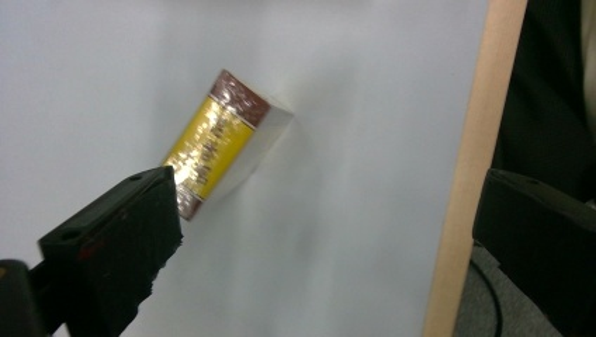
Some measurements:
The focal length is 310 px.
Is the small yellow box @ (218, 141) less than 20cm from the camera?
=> Yes.
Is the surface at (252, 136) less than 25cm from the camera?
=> Yes.
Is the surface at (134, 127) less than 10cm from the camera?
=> No.
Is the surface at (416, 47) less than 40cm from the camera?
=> Yes.
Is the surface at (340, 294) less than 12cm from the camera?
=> No.
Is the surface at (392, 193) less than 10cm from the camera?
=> No.
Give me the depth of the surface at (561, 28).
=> 23.9cm.
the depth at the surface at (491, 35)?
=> 23.0cm.
